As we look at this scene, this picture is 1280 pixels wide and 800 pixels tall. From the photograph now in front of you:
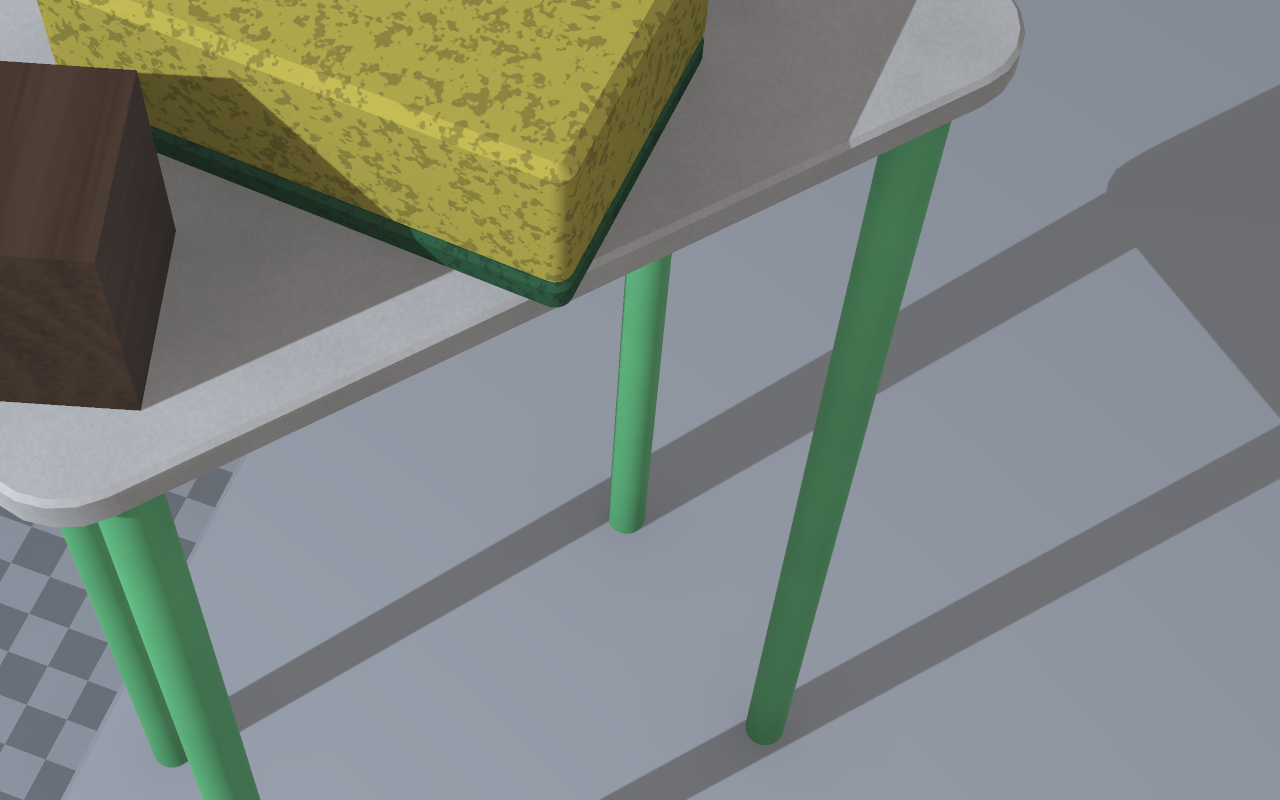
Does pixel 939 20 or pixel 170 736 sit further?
pixel 170 736

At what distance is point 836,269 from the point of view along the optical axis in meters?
0.701

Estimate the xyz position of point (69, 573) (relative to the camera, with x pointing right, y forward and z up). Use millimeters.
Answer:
(-383, 1441, -116)

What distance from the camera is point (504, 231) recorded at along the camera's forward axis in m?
0.315

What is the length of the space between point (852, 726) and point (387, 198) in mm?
339

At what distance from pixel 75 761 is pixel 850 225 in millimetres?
843

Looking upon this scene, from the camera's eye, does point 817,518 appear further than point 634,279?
No

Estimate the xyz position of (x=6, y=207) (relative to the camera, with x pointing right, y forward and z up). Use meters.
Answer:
(-0.084, 0.287, 0.026)

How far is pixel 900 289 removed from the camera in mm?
414

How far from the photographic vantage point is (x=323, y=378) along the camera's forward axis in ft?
1.052

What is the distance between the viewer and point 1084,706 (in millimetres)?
627

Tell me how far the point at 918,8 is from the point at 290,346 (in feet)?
0.399

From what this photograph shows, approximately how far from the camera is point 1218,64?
29.59 inches

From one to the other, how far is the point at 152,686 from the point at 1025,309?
1.002 ft

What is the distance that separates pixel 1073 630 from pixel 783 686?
0.109 metres

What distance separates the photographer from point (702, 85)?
35.2cm

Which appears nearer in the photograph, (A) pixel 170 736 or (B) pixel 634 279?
(B) pixel 634 279

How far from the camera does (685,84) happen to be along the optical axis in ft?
1.143

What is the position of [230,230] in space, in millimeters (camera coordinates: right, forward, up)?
(-64, 333, 26)

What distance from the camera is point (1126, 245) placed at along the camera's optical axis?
0.711 meters

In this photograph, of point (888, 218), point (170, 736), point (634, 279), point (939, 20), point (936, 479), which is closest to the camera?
point (939, 20)

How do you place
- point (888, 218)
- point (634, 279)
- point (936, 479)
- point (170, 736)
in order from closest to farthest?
point (888, 218) → point (634, 279) → point (170, 736) → point (936, 479)

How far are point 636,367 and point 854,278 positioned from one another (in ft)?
0.517
